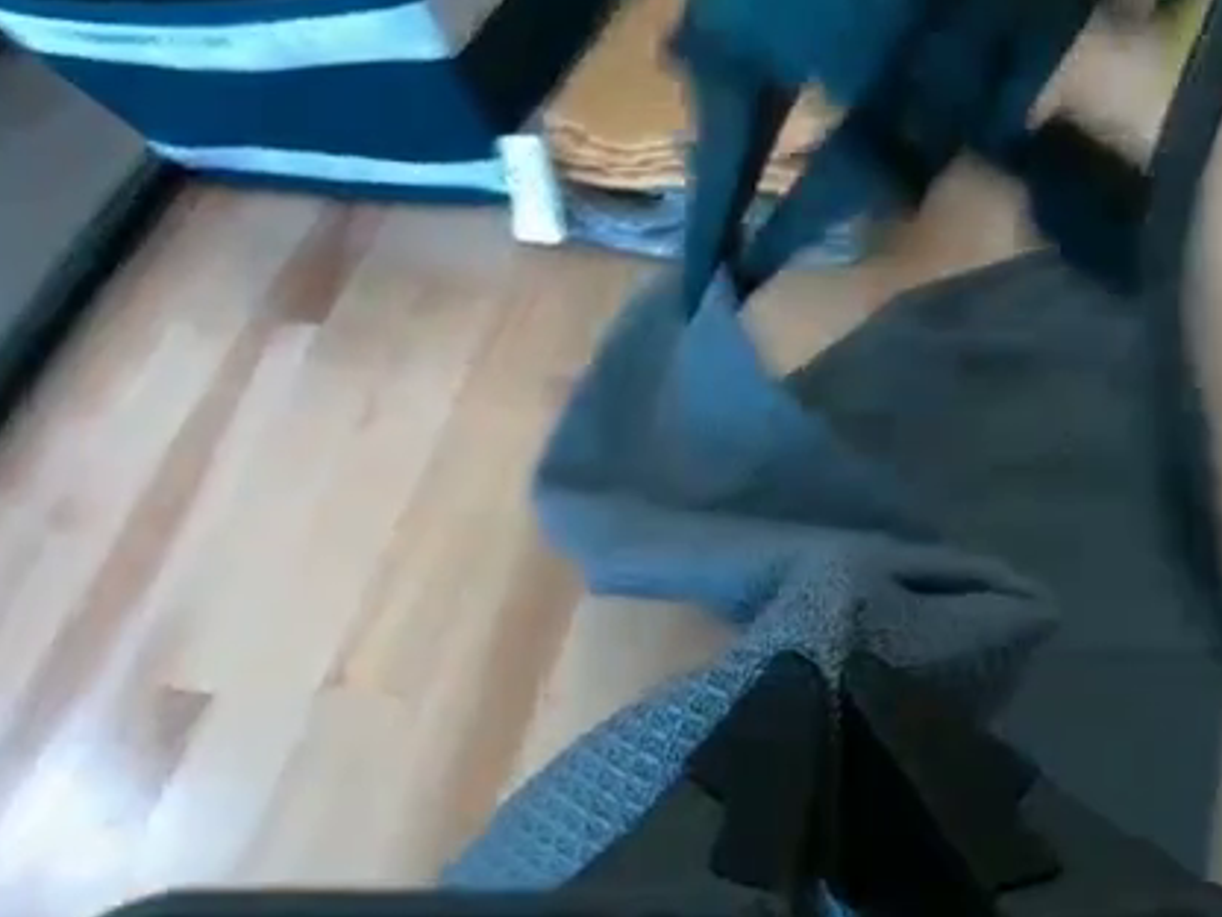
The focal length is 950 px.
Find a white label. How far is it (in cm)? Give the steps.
Location: (539, 218)
Edges: (524, 136), (542, 243)
Span in the image = sqrt((542 - 524)^2 + (243 - 136)^2) = 109 px
True span ≈ 5.3 cm
Distance = focal length * true span / span in the image = 950 * 5.3 / 109 = 46.2 cm
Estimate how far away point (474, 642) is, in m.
0.384
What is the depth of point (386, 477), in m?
0.436
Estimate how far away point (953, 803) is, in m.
0.069
